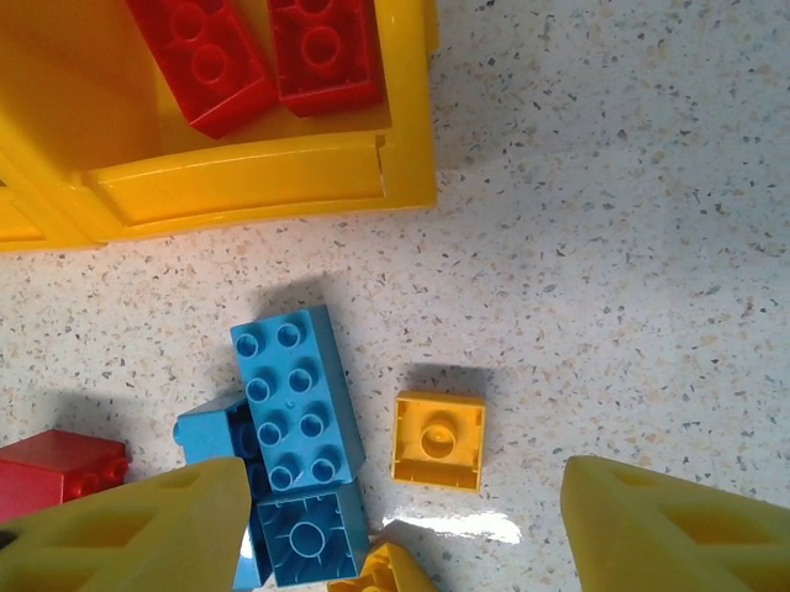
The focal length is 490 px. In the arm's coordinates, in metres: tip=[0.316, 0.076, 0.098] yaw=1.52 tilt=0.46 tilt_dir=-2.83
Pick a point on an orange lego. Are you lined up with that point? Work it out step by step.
Orange lego: at (390, 570)
Going straight down, the gripper lands at: (441, 391)
Error right in the image ≈ -0.019 m
Error up in the image ≈ -0.070 m
Image right, in the arm's axes = (cos(yaw), sin(yaw)) = (cos(1.52), sin(1.52)) = (0.051, 0.999)
Image up, in the arm's axes = (-sin(yaw), cos(yaw)) = (-0.999, 0.051)
Move = error right * image right + error up * image up = -0.019 * (0.051, 0.999) + (-0.070) * (-0.999, 0.051) = (0.069, -0.023) m
Target = tip + move = (0.316, 0.076) + (0.069, -0.023) = (0.385, 0.053) m
Length of the move = sqrt(0.069^2 + (-0.023)^2) = 0.073 m
Lined up (within 0.02 m)? 0.073 >= 0.02, so no
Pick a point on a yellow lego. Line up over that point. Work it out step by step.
Yellow lego: at (440, 428)
Going straight down, the gripper lands at: (441, 391)
Error right in the image ≈ 0.000 m
Error up in the image ≈ -0.012 m
Image right, in the arm's axes = (cos(yaw), sin(yaw)) = (cos(1.52), sin(1.52)) = (0.051, 0.999)
Image up, in the arm's axes = (-sin(yaw), cos(yaw)) = (-0.999, 0.051)
Move = error right * image right + error up * image up = 0.000 * (0.051, 0.999) + (-0.012) * (-0.999, 0.051) = (0.012, -0.001) m
Target = tip + move = (0.316, 0.076) + (0.012, -0.001) = (0.328, 0.075) m
Length of the move = sqrt(0.012^2 + (-0.001)^2) = 0.012 m
Already lined up (within 0.02 m)? 0.012 < 0.02, so yes
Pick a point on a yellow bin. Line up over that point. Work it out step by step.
Yellow bin: at (105, 163)
Going straight down, the gripper lands at: (441, 391)
Error right in the image ≈ -0.107 m
Error up in the image ≈ 0.079 m
Image right, in the arm's axes = (cos(yaw), sin(yaw)) = (cos(1.52), sin(1.52)) = (0.051, 0.999)
Image up, in the arm's axes = (-sin(yaw), cos(yaw)) = (-0.999, 0.051)
Move = error right * image right + error up * image up = -0.107 * (0.051, 0.999) + 0.079 * (-0.999, 0.051) = (-0.084, -0.103) m
Target = tip + move = (0.316, 0.076) + (-0.084, -0.103) = (0.232, -0.027) m
Length of the move = sqrt((-0.084)^2 + (-0.103)^2) = 0.133 m
Already lined up (within 0.02 m)? 0.133 >= 0.02, so no
